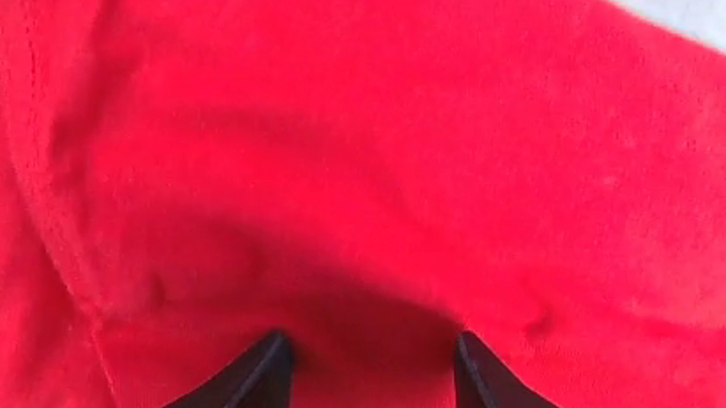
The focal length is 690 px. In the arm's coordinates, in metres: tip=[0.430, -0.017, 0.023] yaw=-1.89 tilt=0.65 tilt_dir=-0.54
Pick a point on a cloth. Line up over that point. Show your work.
Cloth: pixel (173, 98)
Where the gripper would land: (366, 345)
Offset right in the picture ~ -0.036 m
Offset up in the picture ~ 0.052 m
Picture right, in the arm's axes = (cos(yaw), sin(yaw)) = (cos(-1.89), sin(-1.89)) = (-0.314, -0.949)
Picture up, in the arm's axes = (-sin(yaw), cos(yaw)) = (0.949, -0.314)
Move = offset right * picture right + offset up * picture up = -0.036 * (-0.314, -0.949) + 0.052 * (0.949, -0.314) = (0.061, 0.018) m
Target = tip + move = (0.430, -0.017) + (0.061, 0.018) = (0.491, 0.001) m
Distance to move = sqrt(0.061**2 + 0.018**2) = 0.064 m
Lined up to begin with (within 0.02 m)? 0.064 >= 0.02, so no
